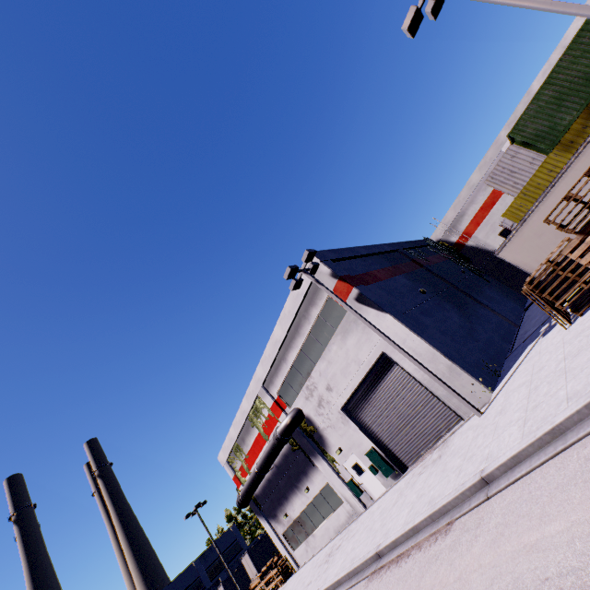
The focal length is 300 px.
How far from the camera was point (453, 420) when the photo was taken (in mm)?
13781

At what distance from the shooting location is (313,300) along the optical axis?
17.6 m

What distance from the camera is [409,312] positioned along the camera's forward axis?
52.3 ft

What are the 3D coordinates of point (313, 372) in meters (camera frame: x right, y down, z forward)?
(1.19, 4.91, 18.59)

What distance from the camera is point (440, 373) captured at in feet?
43.6

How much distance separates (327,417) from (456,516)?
1176 cm

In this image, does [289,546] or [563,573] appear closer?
[563,573]

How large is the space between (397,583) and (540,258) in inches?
633

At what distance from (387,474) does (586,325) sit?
12.1 m

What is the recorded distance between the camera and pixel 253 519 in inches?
2185

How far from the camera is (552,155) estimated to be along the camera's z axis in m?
17.9

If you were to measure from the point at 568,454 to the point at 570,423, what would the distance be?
2.12 ft

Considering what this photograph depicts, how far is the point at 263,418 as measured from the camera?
22.9 m

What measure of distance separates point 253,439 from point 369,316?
1584 centimetres

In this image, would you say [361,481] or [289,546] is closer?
[361,481]

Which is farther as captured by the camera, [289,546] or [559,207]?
[289,546]

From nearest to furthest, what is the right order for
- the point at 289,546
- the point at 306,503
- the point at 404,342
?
1. the point at 404,342
2. the point at 306,503
3. the point at 289,546

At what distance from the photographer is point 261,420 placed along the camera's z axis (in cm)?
2314

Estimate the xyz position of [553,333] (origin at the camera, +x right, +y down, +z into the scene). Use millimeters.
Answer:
(9676, 1432, 11039)

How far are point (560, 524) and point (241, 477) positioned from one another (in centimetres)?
2725

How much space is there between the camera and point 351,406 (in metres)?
17.5

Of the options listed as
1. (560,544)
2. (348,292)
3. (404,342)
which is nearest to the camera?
(560,544)

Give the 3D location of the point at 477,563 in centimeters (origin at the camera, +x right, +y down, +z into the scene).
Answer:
(322, 473, 520)
